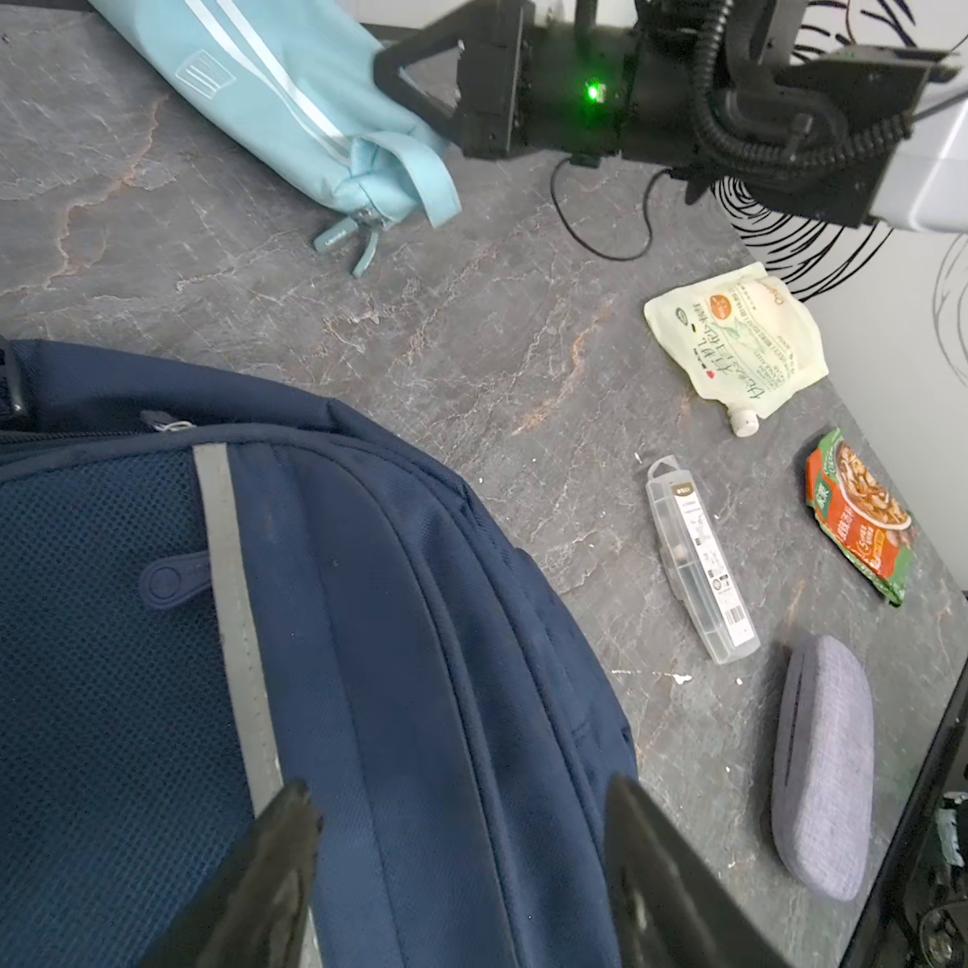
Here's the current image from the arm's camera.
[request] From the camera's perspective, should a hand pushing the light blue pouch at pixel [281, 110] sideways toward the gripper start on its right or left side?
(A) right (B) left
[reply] (B)
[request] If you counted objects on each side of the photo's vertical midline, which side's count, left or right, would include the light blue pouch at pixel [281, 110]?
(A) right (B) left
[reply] (B)
